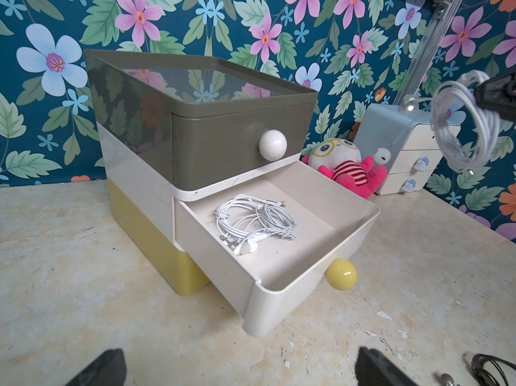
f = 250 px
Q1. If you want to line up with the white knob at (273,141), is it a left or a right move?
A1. Right.

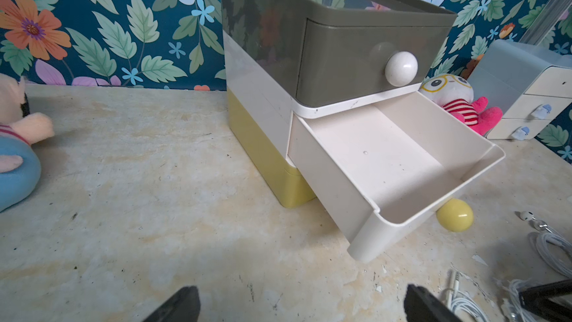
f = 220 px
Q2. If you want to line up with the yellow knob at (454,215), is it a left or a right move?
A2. Right.

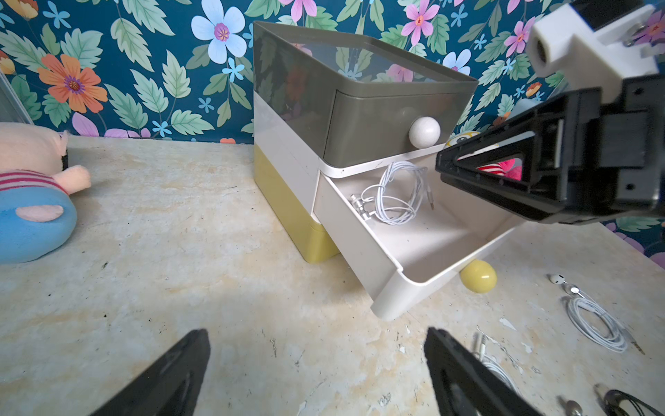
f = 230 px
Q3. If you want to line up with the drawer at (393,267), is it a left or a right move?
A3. Right.

